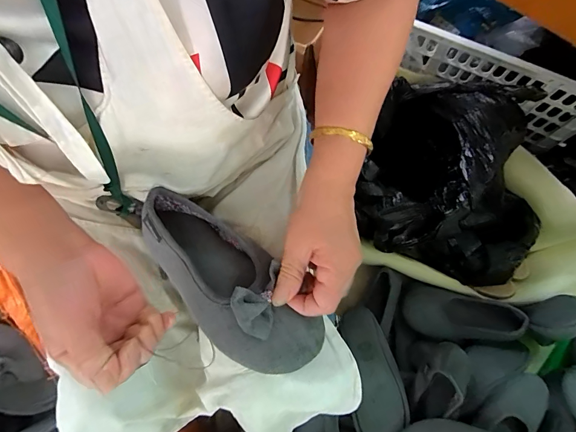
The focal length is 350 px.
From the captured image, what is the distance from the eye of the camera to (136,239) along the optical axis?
0.410 m

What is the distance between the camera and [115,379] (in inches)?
9.56

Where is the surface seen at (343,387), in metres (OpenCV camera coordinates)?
(0.058, 0.181, 0.362)

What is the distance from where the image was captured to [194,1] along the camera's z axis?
186mm

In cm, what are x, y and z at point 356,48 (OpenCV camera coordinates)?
(6.1, -15.0, 30.9)

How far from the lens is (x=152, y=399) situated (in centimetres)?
38.0

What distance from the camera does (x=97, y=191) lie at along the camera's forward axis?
1.233 feet

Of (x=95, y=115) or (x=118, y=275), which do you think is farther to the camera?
(x=118, y=275)

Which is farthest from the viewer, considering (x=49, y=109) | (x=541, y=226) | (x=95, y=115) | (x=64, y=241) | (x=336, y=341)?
(x=541, y=226)

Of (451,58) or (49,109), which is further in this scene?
(451,58)

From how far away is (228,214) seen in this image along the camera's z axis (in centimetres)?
39.0

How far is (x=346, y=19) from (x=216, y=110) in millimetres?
148

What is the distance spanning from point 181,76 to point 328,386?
0.320 metres

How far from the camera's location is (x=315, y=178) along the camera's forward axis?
12.32 inches

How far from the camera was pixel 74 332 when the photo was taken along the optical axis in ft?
0.792

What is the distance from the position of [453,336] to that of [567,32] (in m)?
0.533

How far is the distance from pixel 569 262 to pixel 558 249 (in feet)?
0.101

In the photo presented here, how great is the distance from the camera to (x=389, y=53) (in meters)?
0.305

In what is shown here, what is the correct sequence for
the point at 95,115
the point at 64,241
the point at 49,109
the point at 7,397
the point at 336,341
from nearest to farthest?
the point at 49,109 < the point at 95,115 < the point at 64,241 < the point at 336,341 < the point at 7,397

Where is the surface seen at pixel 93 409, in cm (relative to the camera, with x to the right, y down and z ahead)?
(-20.1, 20.1, 35.5)

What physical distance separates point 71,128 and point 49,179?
0.165ft

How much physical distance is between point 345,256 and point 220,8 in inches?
7.85

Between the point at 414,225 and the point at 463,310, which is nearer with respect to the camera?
the point at 414,225
